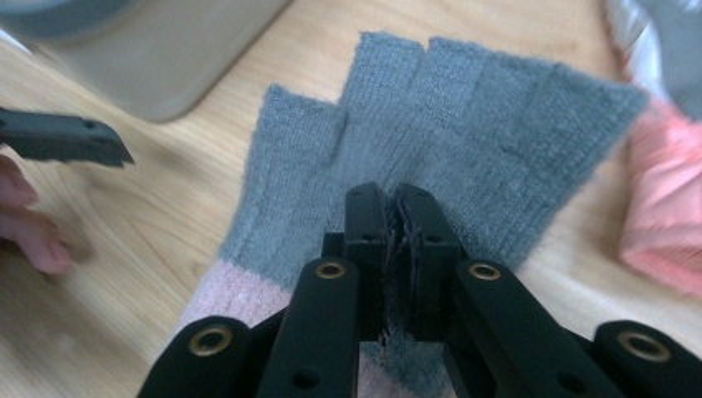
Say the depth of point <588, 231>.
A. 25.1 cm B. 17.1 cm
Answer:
B. 17.1 cm
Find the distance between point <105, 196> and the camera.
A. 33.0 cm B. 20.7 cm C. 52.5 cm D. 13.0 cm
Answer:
B. 20.7 cm
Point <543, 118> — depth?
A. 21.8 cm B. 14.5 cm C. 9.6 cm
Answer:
C. 9.6 cm
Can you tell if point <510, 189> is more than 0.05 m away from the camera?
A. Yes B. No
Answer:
A. Yes
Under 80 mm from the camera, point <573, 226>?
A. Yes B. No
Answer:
B. No
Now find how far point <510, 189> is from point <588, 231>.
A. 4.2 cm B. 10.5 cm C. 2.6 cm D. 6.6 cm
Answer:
B. 10.5 cm
